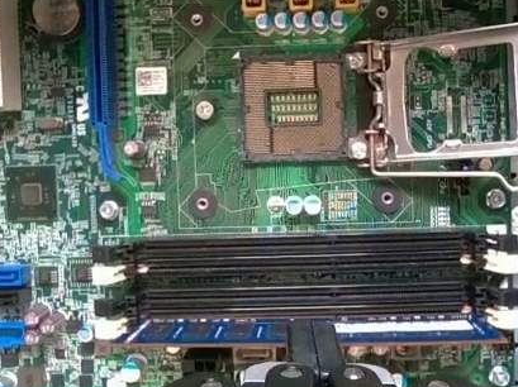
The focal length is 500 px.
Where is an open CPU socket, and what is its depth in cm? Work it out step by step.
Position in the image: (294, 108)
Opposite edges: (292, 60), (294, 160)
Apparent size = √((294 − 292)² + (160 − 60)²) = 100 px
Physical size ≈ 4.0 cm
Distance from the camera = focal length × physical size ÷ apparent size = 500 × 4.0 ÷ 100 = 20.0 cm
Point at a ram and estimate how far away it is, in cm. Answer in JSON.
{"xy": [250, 330], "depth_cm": 18.4}
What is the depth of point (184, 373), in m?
0.196
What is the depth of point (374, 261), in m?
0.198
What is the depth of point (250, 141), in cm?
20.2
